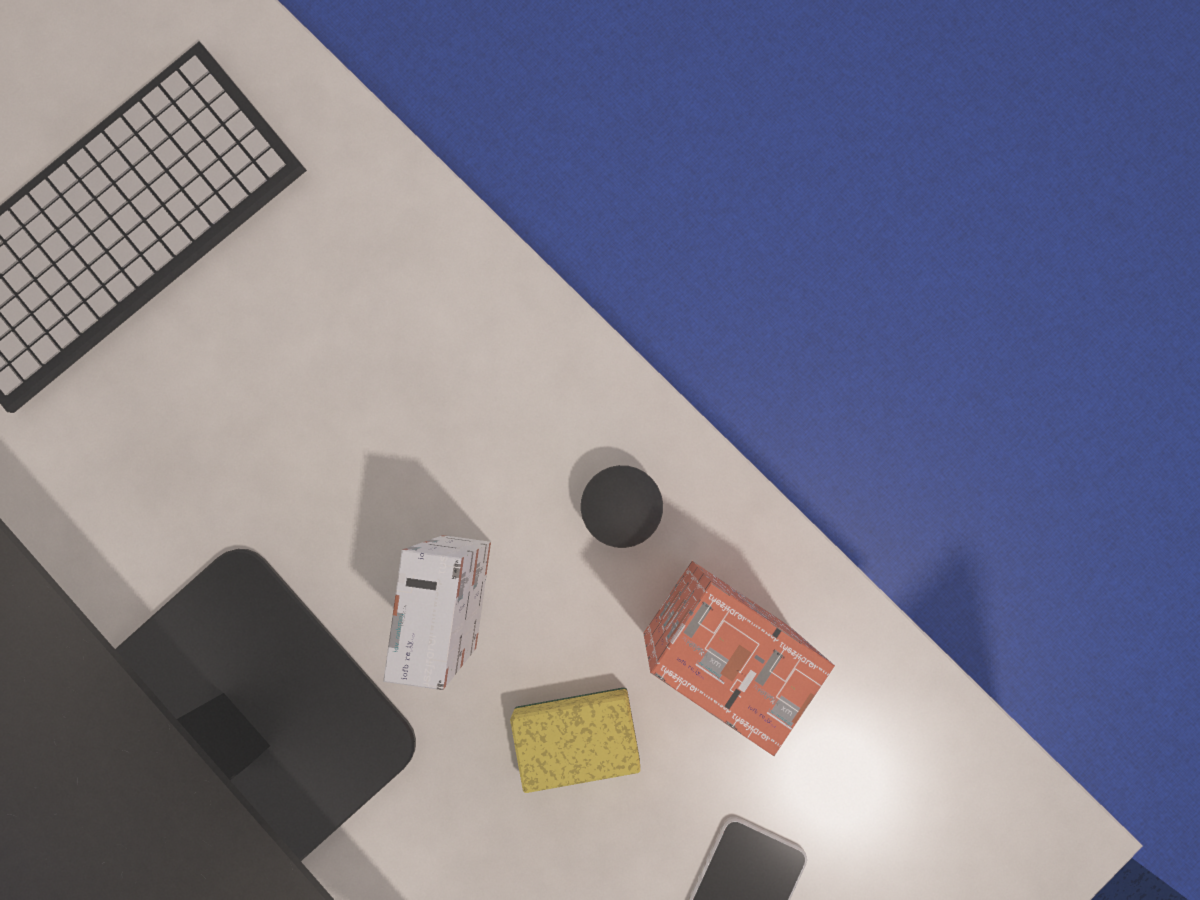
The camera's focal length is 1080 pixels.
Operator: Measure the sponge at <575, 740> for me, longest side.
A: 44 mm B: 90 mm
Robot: B
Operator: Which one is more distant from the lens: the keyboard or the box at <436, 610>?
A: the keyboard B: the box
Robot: A
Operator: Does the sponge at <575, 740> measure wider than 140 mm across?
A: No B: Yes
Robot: A
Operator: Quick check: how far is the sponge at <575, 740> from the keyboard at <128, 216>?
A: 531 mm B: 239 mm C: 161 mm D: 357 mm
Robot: A
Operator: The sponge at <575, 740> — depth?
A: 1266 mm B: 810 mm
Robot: B
